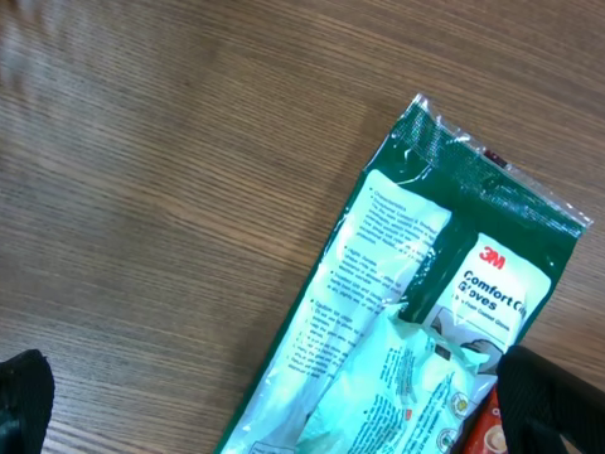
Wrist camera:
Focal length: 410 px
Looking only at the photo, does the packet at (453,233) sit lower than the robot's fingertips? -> No.
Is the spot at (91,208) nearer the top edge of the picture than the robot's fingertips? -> Yes.
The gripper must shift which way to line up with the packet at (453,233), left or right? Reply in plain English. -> The packet at (453,233)? right.
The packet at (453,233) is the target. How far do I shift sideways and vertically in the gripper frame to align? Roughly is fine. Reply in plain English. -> The gripper should go 9 cm to the right and 3 cm down.
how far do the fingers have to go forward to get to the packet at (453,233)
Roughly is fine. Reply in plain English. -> Roughly 13 cm.
